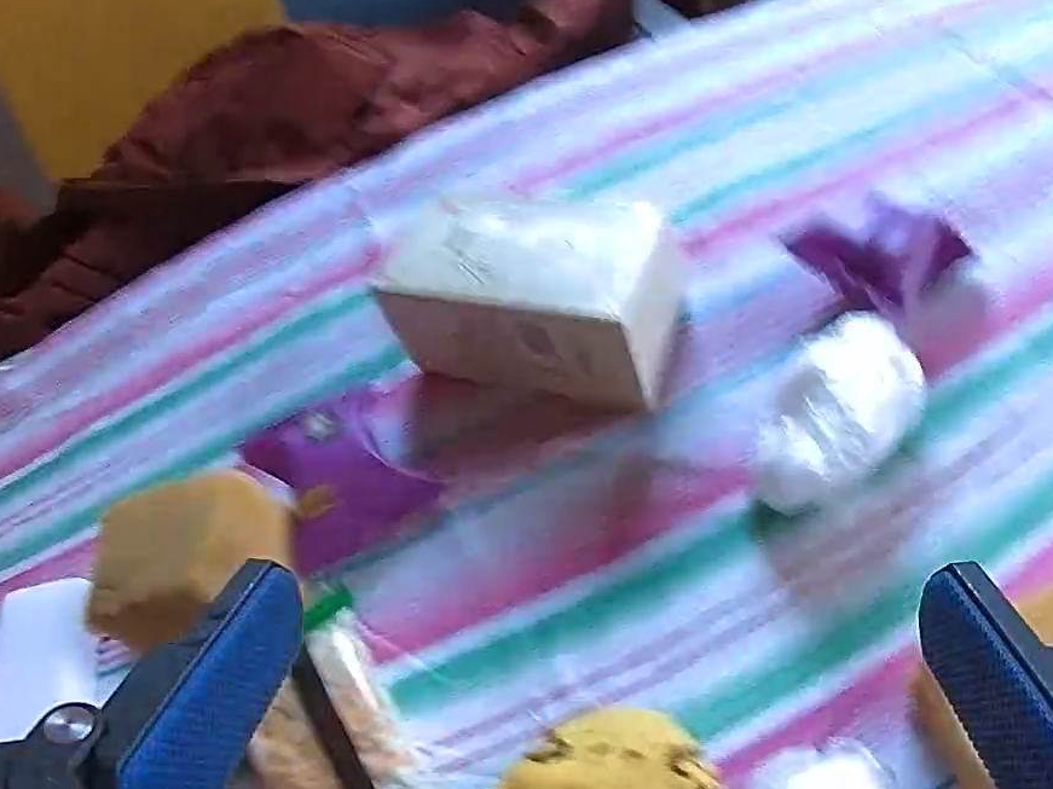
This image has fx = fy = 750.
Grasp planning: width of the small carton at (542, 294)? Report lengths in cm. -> Approx. 6.6 cm.
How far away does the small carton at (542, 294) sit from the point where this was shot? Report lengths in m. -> Approx. 0.230 m.
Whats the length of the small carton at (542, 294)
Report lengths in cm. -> Approx. 10.4 cm.
